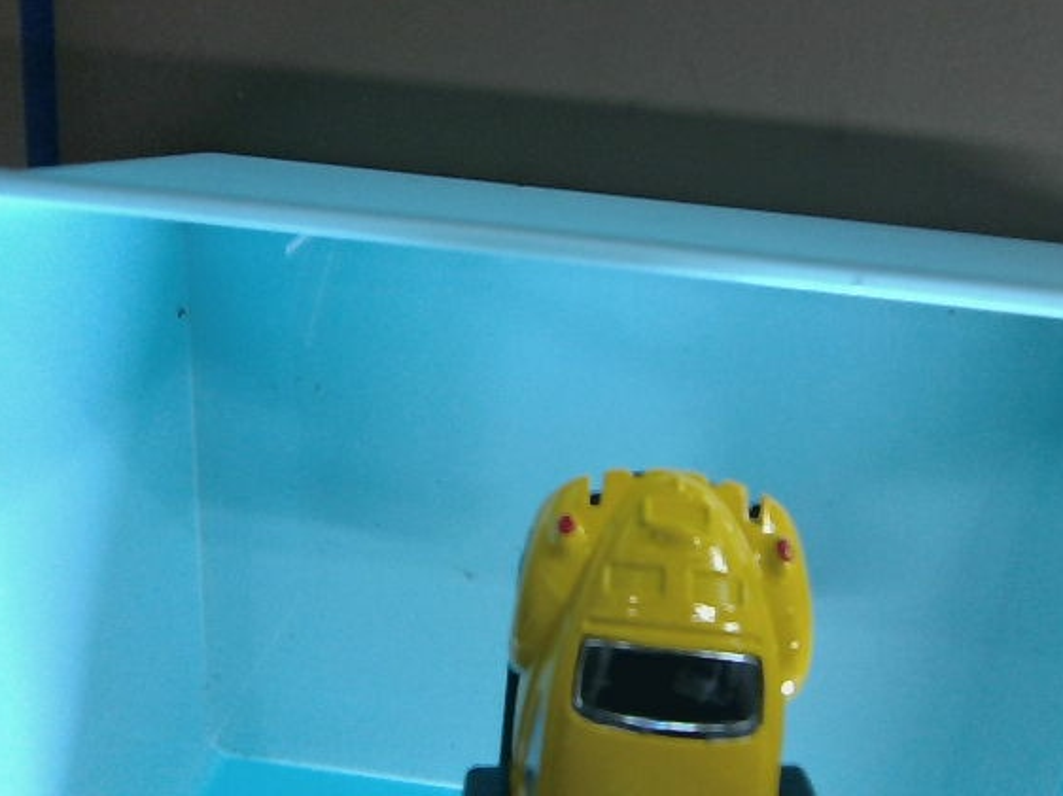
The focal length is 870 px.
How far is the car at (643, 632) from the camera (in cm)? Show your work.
Physical span ~ 4.6 cm
Edge pixels: (511, 632), (812, 632)
Apparent span = 812 - 511 = 301 px
Depth = focal length * physical span / apparent span = 870 * 4.6 / 301 = 13.3 cm
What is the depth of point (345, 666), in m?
0.293
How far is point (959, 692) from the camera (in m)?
0.278
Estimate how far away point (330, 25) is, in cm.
23.0
